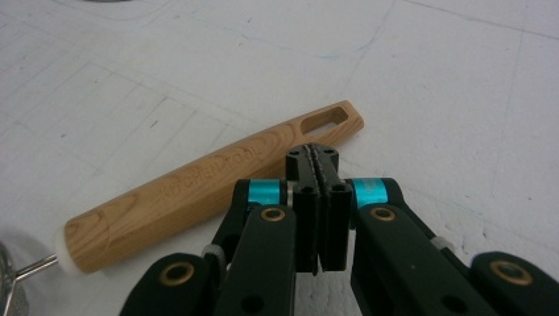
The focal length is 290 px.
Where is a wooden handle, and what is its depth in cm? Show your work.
Pixel: (187, 195)
Opposite edges: (69, 252), (358, 114)
Apparent size = sqrt((358 - 69)^2 + (252 - 114)^2) = 320 px
Physical size ≈ 11.8 cm
Depth = focal length * physical size / apparent size = 290 * 11.8 / 320 = 10.7 cm
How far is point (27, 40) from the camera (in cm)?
17.8
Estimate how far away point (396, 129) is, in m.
0.133
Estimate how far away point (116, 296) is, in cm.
10.2
